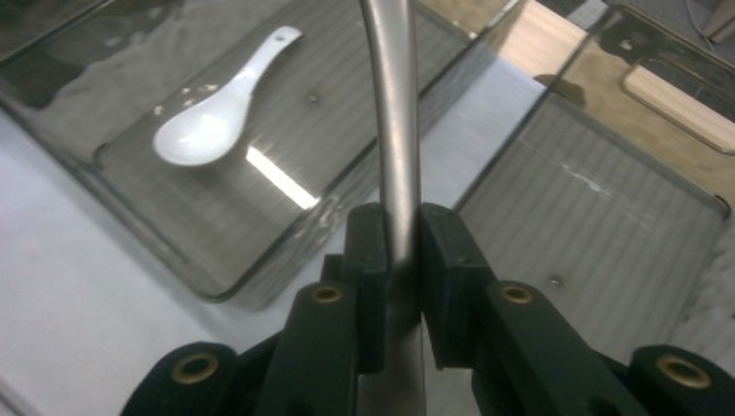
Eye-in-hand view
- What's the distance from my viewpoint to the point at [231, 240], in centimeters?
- 22.5 cm
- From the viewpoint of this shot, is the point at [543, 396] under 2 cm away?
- no
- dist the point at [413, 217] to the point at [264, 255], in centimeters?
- 8.0 cm
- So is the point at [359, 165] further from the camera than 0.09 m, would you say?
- yes
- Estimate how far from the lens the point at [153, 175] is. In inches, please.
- 9.2 in
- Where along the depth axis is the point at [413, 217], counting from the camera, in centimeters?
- 9.4 cm
